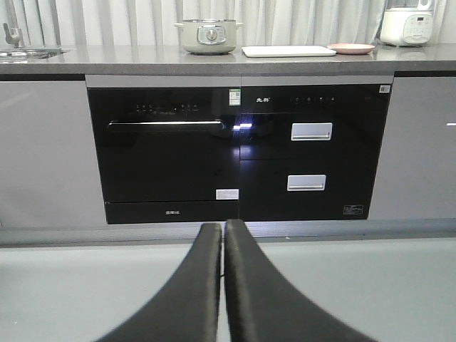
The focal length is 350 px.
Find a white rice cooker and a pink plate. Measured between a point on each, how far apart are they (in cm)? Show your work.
White rice cooker: at (204, 35), depth ≈ 144.7 cm
Pink plate: at (340, 48), depth ≈ 151.5 cm
Gap in the image plane ≈ 58.0 cm
Depth gap = 151.5 - 144.7 = 6.8 cm
Straight-line distance = √(gap in the image plane² + depth gap²) = √(58.0² + 6.8²) = 58.4 cm
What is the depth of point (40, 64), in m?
1.30
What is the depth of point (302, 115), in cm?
141.1
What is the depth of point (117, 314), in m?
1.25
